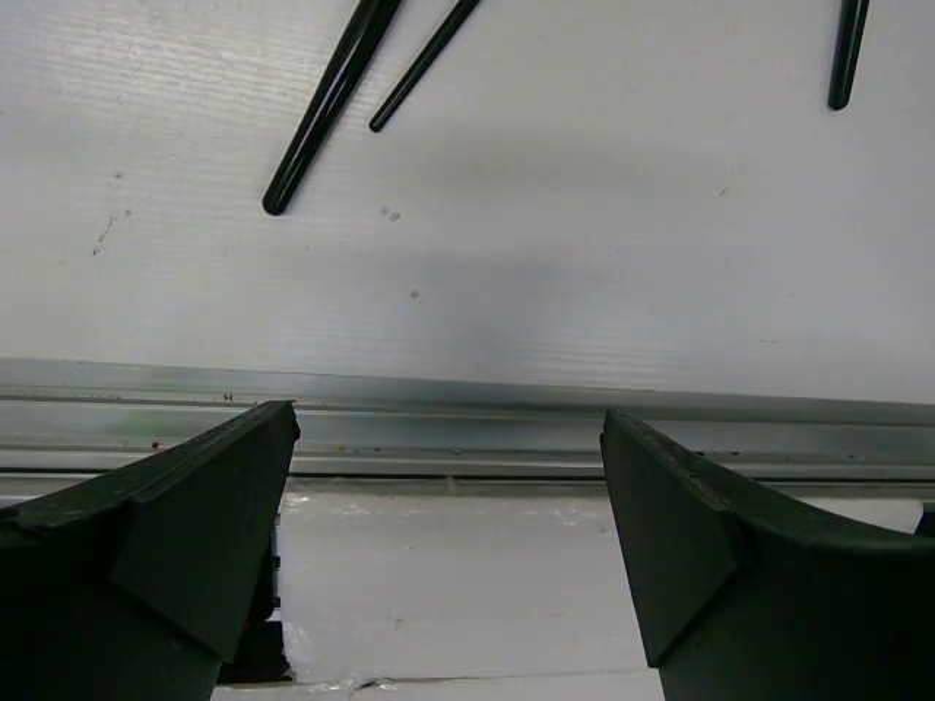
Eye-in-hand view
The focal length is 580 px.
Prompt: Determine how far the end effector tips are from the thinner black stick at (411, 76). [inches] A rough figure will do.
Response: 7 in.

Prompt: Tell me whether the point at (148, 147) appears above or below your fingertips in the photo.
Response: In the photo, the point at (148, 147) is above the fingertips.

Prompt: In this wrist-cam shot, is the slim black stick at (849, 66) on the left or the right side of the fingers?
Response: Should be right.

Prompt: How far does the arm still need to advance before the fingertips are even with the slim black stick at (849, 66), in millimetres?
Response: Estimated 191 mm.

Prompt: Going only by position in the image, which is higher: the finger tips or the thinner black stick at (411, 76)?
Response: The thinner black stick at (411, 76) is higher in the image.

